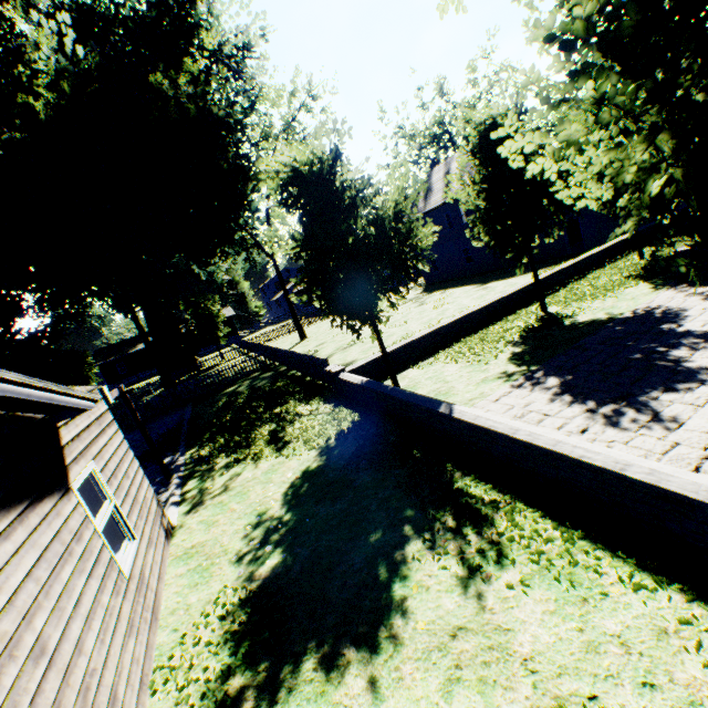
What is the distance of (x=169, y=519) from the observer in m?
8.07

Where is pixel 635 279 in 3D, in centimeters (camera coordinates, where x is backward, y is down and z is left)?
(-1320, -278, -1049)

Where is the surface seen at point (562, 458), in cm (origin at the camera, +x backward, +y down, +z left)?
(-473, 140, -279)

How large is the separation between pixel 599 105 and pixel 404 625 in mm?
5406

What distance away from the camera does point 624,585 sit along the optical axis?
11.8ft

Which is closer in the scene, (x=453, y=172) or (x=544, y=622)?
(x=544, y=622)

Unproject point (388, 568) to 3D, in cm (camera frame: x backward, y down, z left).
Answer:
(-487, 295, -48)

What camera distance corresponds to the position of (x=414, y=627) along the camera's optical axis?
3.98 m

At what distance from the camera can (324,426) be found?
1041cm

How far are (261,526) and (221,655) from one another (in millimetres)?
2418

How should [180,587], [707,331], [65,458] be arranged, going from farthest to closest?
[707,331], [180,587], [65,458]

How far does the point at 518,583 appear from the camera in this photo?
4.04m

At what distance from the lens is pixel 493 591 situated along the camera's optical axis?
13.3 ft

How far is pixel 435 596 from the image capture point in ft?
13.9

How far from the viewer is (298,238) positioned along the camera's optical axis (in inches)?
400

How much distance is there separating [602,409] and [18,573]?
8386mm

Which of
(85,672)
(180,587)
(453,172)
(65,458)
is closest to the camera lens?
(85,672)

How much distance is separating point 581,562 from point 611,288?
12.6m

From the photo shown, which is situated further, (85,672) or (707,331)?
(707,331)

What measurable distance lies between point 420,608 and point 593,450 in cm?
283

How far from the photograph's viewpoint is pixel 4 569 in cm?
313

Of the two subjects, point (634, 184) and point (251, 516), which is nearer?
point (634, 184)

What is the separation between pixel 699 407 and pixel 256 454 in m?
9.81
